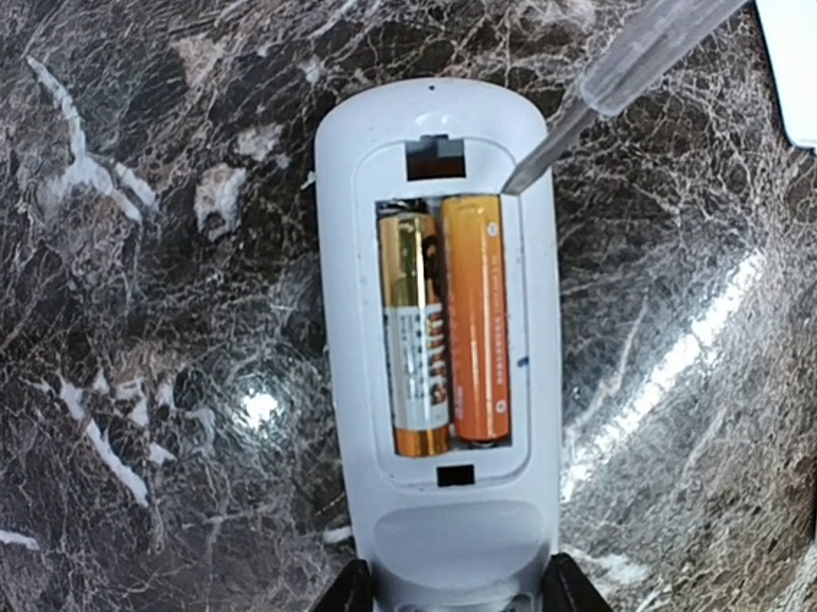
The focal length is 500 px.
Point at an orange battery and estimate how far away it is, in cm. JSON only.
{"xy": [471, 221], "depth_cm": 8.1}
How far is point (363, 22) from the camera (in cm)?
9.7
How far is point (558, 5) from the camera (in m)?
0.099
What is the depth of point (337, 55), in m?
0.098
